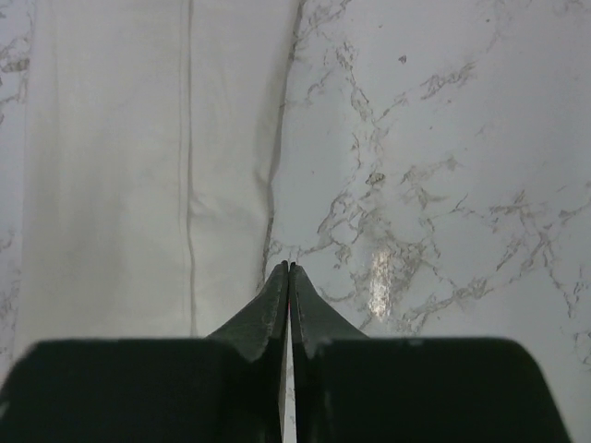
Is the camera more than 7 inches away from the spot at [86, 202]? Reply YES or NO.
YES.

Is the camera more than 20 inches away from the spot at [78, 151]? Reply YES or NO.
NO.

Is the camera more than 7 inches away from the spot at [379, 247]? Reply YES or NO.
YES.

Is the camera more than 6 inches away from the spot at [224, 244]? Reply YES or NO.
YES.

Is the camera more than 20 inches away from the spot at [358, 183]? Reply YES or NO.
NO.

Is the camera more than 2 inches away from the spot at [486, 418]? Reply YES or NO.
NO.

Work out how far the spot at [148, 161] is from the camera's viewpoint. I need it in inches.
10.2 inches.

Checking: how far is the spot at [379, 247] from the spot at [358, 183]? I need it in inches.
1.8 inches.

